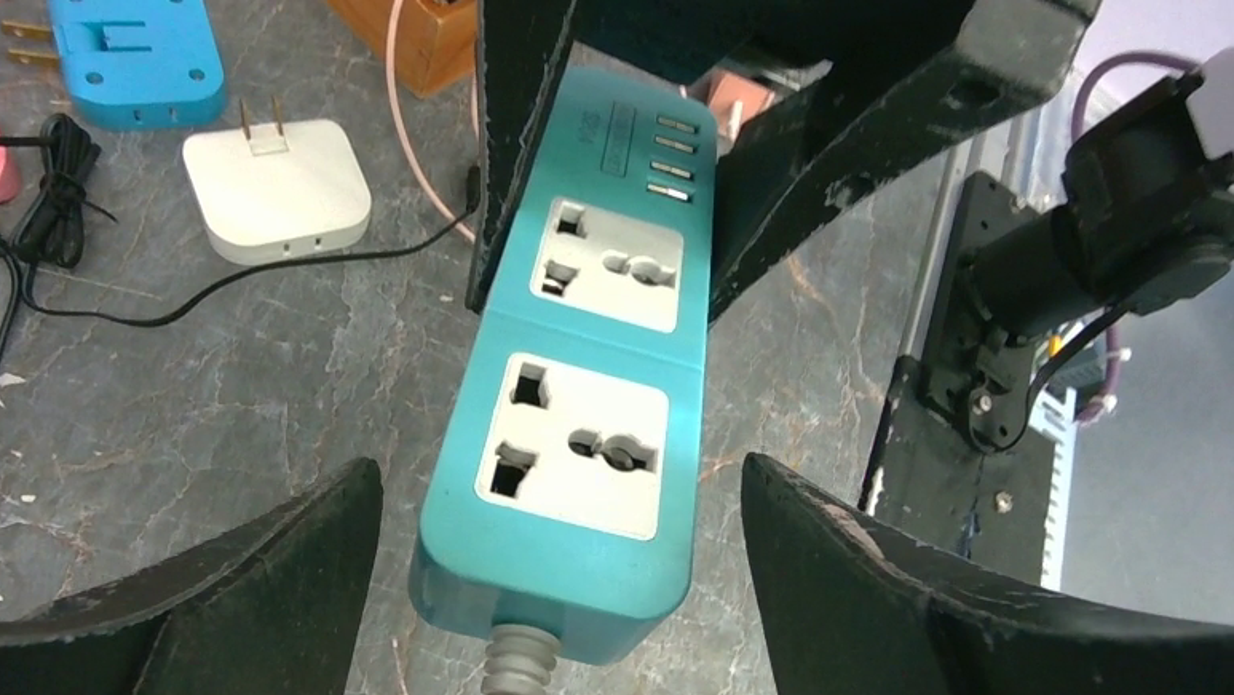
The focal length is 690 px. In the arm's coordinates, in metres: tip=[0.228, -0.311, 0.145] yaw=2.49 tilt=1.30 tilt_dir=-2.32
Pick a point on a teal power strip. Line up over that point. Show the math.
Teal power strip: pixel (554, 544)
Spot straight below the gripper: (558, 472)
Gap right in the picture ≈ -0.008 m
Gap up in the picture ≈ -0.020 m
Picture right, in the arm's axes = (cos(yaw), sin(yaw)) = (cos(2.49), sin(2.49)) = (-0.795, 0.606)
Picture up, in the arm's axes = (-sin(yaw), cos(yaw)) = (-0.606, -0.795)
Move = gap right × picture right + gap up × picture up = -0.008 × (-0.795, 0.606) + (-0.020) × (-0.606, -0.795) = (0.018, 0.011) m
Goal = tip + move = (0.228, -0.311) + (0.018, 0.011) = (0.246, -0.300) m
Distance to move = √(0.018² + 0.011²) = 0.021 m
Lined up to begin with (within 0.02 m)? 0.021 ≥ 0.02, so no
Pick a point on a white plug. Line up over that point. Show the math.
White plug: pixel (276, 179)
Spot straight below the gripper: (558, 472)
Gap right in the picture ≈ -0.082 m
Gap up in the picture ≈ 0.142 m
Picture right, in the arm's axes = (cos(yaw), sin(yaw)) = (cos(2.49), sin(2.49)) = (-0.795, 0.606)
Picture up, in the arm's axes = (-sin(yaw), cos(yaw)) = (-0.606, -0.795)
Move = gap right × picture right + gap up × picture up = -0.082 × (-0.795, 0.606) + 0.142 × (-0.606, -0.795) = (-0.021, -0.163) m
Goal = tip + move = (0.228, -0.311) + (-0.021, -0.163) = (0.207, -0.474) m
Distance to move = √((-0.021)² + (-0.163)²) = 0.164 m
Lined up to begin with (within 0.02 m)? 0.164 ≥ 0.02, so no
